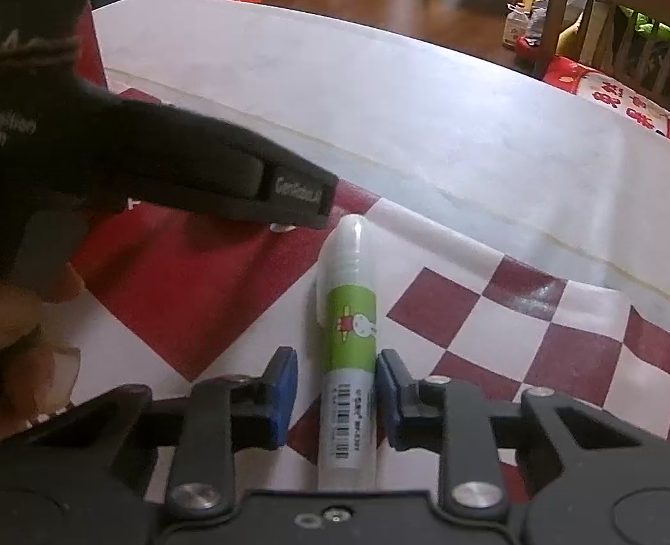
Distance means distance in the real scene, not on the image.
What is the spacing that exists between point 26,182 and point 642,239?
0.908 ft

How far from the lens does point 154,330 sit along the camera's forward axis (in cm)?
18.3

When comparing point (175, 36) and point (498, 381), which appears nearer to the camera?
point (498, 381)

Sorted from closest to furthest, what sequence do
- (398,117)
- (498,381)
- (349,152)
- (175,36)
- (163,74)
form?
(498,381) < (349,152) < (398,117) < (163,74) < (175,36)

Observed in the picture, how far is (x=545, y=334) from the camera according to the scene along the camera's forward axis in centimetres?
18.1

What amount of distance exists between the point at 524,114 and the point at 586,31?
143.7 centimetres

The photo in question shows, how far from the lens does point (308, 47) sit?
0.366m

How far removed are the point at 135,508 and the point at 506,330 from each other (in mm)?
163

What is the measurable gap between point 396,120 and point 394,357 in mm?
192

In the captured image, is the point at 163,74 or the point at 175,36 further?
the point at 175,36

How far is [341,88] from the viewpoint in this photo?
31.9 centimetres

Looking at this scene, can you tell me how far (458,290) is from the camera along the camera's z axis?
20.2cm

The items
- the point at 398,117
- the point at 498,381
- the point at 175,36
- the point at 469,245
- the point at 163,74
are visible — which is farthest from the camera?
the point at 175,36

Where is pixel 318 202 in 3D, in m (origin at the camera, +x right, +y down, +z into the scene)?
(-0.005, -0.019, 0.128)

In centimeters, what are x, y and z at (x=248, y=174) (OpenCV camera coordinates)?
(-1.8, -2.1, 10.0)

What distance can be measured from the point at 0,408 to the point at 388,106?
281mm

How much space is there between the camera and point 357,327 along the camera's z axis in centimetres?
16.2

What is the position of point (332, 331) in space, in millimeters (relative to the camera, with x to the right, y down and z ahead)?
(-1, 20, 164)

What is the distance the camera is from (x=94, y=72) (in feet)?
0.593

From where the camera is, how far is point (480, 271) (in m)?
0.208

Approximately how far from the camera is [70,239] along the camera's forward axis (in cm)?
10.2

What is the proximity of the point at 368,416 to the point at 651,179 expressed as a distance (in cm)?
25.8

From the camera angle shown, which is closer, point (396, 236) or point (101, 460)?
point (101, 460)
